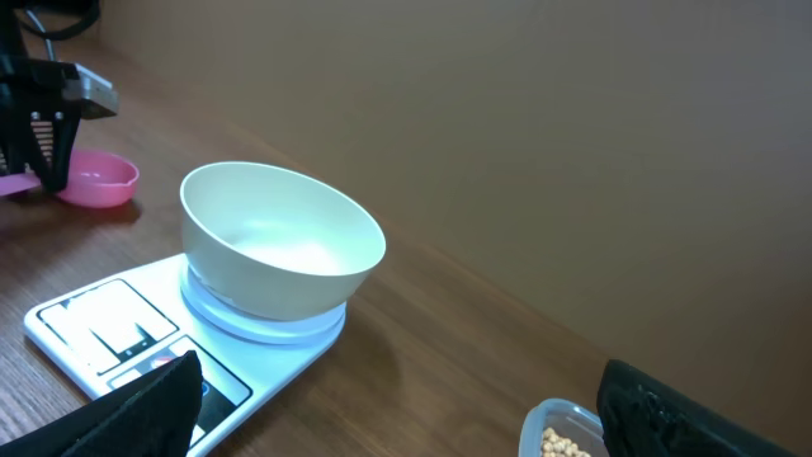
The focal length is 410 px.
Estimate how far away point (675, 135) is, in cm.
49.5
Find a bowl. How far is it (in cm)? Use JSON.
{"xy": [286, 243], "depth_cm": 39.9}
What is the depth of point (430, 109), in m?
0.61
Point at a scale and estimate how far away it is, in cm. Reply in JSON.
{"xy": [128, 323], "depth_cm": 27.9}
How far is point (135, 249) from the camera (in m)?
0.37
